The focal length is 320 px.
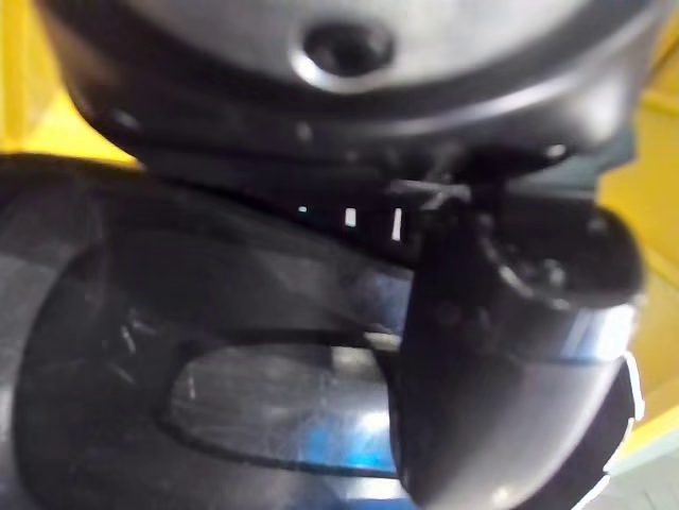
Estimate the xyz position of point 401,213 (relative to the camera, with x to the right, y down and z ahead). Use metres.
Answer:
(0.011, -0.014, 0.073)

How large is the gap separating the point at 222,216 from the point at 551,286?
6.6cm

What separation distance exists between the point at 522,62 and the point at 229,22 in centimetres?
3.5

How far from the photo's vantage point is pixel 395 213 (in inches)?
2.88

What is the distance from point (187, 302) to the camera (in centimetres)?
7.1

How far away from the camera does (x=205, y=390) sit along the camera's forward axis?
7.4cm

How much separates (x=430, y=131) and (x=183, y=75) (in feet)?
0.111

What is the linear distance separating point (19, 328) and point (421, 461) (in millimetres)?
84

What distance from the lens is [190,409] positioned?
0.073 meters

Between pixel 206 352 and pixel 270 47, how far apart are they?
0.062 m

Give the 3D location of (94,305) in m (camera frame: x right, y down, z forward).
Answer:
(-0.056, 0.006, 0.068)

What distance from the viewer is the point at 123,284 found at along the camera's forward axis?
70 millimetres

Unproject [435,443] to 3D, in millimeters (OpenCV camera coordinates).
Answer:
(15, 30, 57)

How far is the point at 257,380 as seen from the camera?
0.250 feet

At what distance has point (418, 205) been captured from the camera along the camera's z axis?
6.2cm

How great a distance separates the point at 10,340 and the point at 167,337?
0.028 metres

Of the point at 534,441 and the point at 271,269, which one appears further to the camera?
the point at 271,269

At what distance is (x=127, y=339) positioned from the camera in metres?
0.070

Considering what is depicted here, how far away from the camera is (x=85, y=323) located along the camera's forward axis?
0.223 ft

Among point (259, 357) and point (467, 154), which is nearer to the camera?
point (467, 154)
